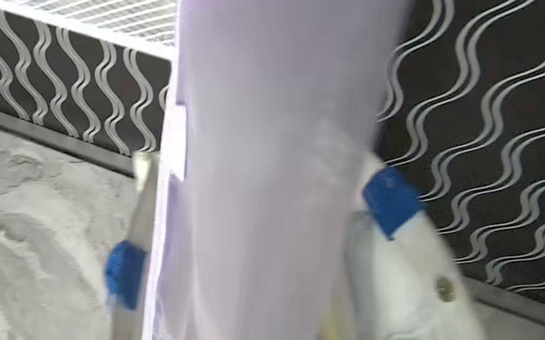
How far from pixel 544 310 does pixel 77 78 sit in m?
0.60

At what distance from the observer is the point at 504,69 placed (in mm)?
361

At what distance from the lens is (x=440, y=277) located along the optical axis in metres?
0.28

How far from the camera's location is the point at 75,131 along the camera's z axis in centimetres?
56.6

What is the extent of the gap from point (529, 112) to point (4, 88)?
591 mm

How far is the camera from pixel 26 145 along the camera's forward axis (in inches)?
21.17

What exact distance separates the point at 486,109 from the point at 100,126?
0.43m

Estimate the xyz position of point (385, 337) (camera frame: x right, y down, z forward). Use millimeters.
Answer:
(84, 122, 337)

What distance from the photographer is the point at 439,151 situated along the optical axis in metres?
0.43

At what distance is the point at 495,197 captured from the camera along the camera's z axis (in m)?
0.46

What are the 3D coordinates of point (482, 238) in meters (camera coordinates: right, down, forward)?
(0.219, 0.073, 0.500)

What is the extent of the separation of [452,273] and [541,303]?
13.61 inches

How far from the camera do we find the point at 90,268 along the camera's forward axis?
46.4 cm

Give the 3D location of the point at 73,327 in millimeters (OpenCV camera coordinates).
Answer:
(-221, 163, 425)

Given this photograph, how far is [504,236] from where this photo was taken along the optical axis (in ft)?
1.61

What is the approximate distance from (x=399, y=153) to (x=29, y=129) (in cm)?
47.9

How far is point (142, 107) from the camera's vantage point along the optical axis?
49.9 centimetres
